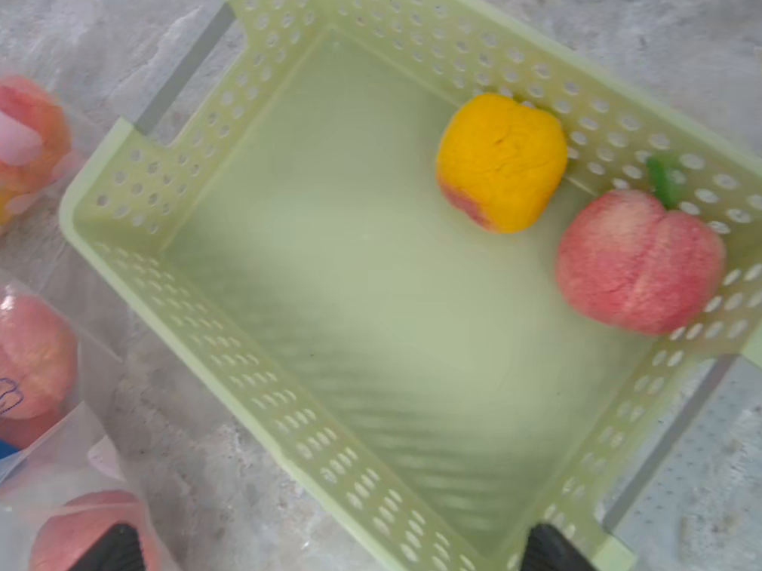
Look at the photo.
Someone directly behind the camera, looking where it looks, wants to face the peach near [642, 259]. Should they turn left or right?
right
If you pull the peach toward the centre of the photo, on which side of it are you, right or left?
left
